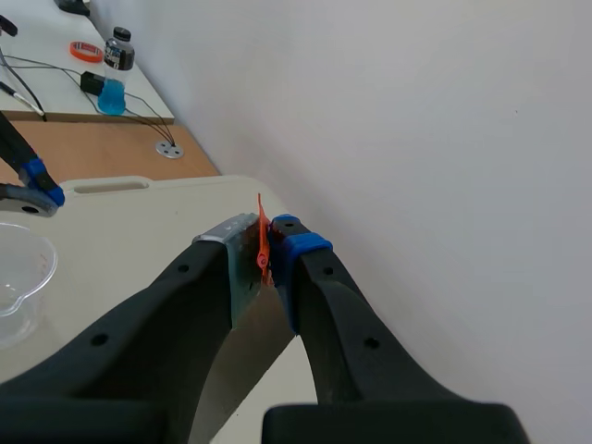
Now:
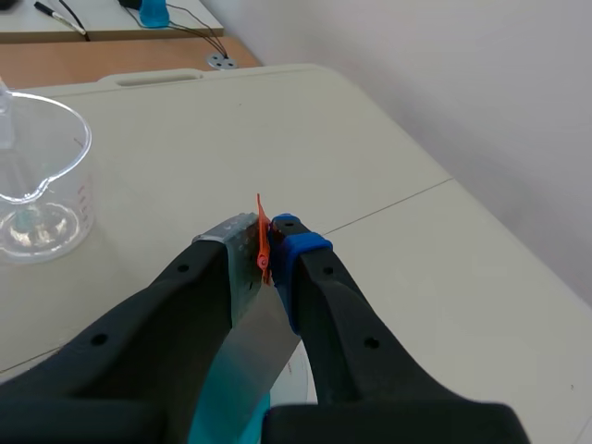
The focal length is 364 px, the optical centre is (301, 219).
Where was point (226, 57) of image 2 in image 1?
[173, 145]
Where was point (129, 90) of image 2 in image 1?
[85, 197]
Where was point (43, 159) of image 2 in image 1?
[10, 267]
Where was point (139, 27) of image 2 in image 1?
[96, 112]
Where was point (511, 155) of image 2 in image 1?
[394, 261]
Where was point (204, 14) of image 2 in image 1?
[158, 104]
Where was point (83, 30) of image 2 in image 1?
[42, 112]
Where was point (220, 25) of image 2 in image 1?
[171, 115]
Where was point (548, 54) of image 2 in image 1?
[415, 191]
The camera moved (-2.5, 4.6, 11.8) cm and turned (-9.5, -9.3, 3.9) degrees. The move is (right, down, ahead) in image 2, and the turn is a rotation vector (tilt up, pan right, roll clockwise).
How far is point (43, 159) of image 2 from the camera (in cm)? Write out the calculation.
In image 1: (10, 267)
Lens distortion: too large to triangulate
Depth ≈ 26.2 cm
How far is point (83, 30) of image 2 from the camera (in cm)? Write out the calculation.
In image 1: (42, 112)
Lens distortion: small
Corrected for the turn = (42, 112) rotated by (9.5, 9.3, -3.9) degrees = (103, 73)
Parallax in y = 73 - 30 = 43 px
Pixels from centre = 73 - 219 = -146 px
Depth = (focal length * move down - pixels from centre * move ahead) / parallax = (364 * 4.6 - (-146) * 11.8) / 43 = (1674.4 - (-1722.8)) / 43 = 3397.2 / 43 = 79.0 cm
